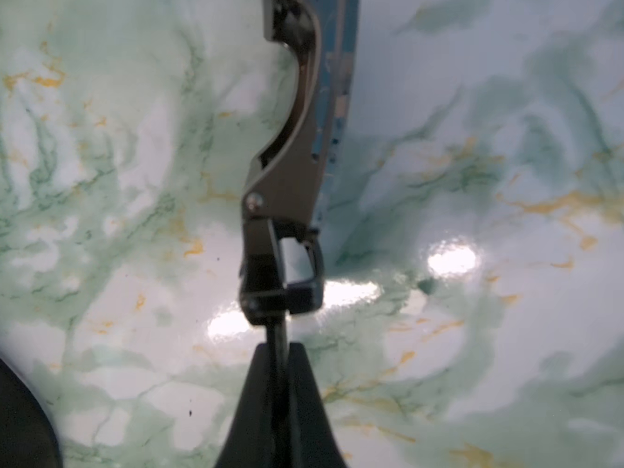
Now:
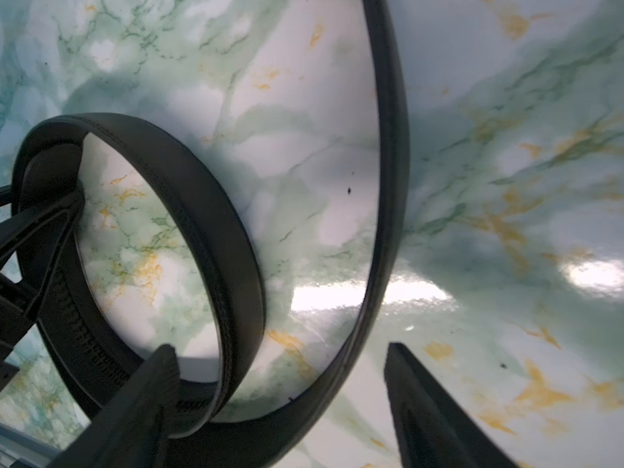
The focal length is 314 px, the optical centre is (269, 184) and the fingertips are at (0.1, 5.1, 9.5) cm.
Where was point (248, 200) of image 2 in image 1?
[106, 415]
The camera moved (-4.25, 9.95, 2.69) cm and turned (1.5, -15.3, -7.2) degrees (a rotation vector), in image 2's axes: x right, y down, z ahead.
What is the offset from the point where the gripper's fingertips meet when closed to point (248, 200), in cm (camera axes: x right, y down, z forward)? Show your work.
Same point in image 1: (106, 415)
Lens distortion: small, but non-square pixels can throw off triangulation
Depth by eye ≈ 15.0 cm
Right of the camera = (x - centre x) * depth / focal length = (248 - 269) * 15.0 / 314 = -1.0 cm
Down from the camera = (y - centre y) * depth / focal length = (200 - 184) * 15.0 / 314 = 0.8 cm
From the fingertips = (right, down, depth) - fingertips = (-1.0, 0.8, 15.0) - (0.1, 5.1, 9.5) = (-1.1, -4.3, 5.5) cm
Between the fingers? no
